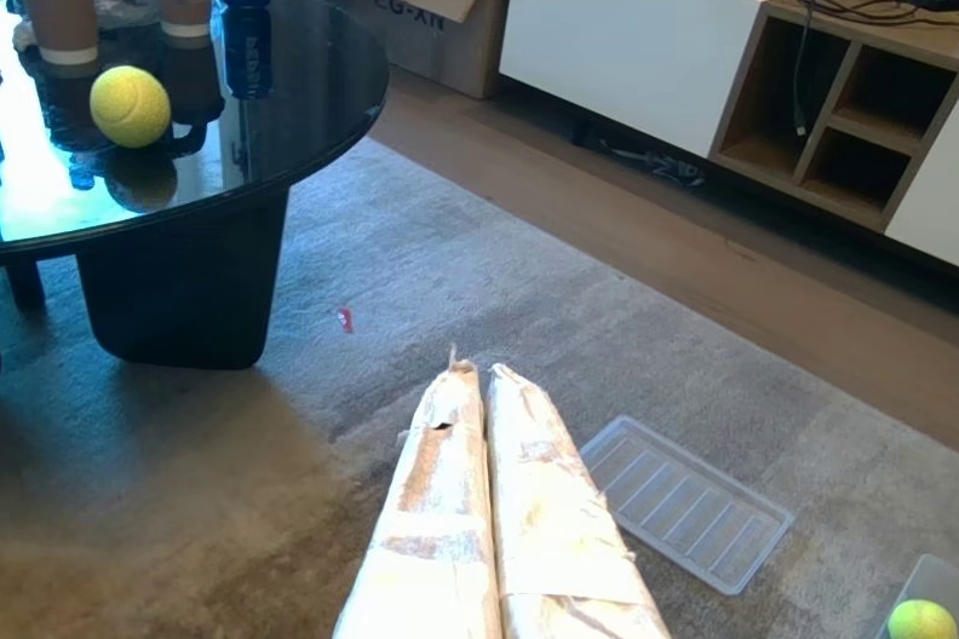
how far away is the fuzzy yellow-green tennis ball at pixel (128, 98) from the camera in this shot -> Close to 0.65 m.
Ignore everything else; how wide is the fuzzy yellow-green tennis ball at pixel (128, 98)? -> Somewhere near 0.07 m.
